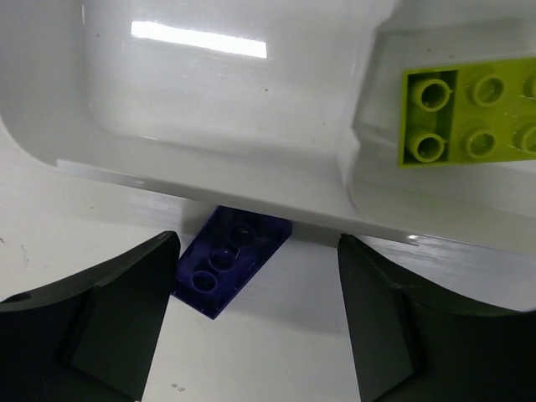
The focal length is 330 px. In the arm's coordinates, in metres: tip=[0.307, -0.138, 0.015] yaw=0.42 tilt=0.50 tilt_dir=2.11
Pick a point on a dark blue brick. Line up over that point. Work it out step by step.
Dark blue brick: pixel (230, 260)
Going straight down, the gripper lands at: (254, 240)
Error right in the picture ≈ -0.010 m
Error up in the picture ≈ -0.004 m
Picture right, in the arm's axes = (cos(yaw), sin(yaw)) = (cos(0.42), sin(0.42)) = (0.913, 0.408)
Picture up, in the arm's axes = (-sin(yaw), cos(yaw)) = (-0.408, 0.913)
Move = error right × picture right + error up × picture up = -0.010 × (0.913, 0.408) + (-0.004) × (-0.408, 0.913) = (-0.007, -0.008) m
New position = tip + move = (0.307, -0.138) + (-0.007, -0.008) = (0.300, -0.146) m
Distance to move = √((-0.007)² + (-0.008)²) = 0.011 m
Lined up before moving (within 0.02 m)? 0.011 < 0.02, so yes
